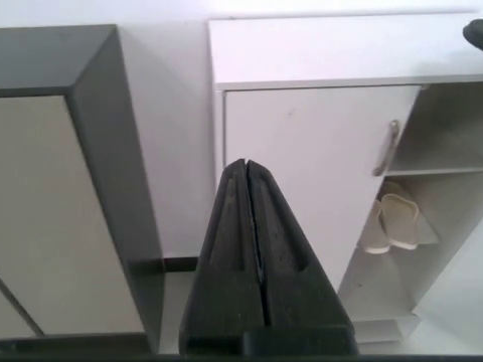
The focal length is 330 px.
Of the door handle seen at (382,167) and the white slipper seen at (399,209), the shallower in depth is the door handle.
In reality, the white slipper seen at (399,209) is 0.082 metres wide.
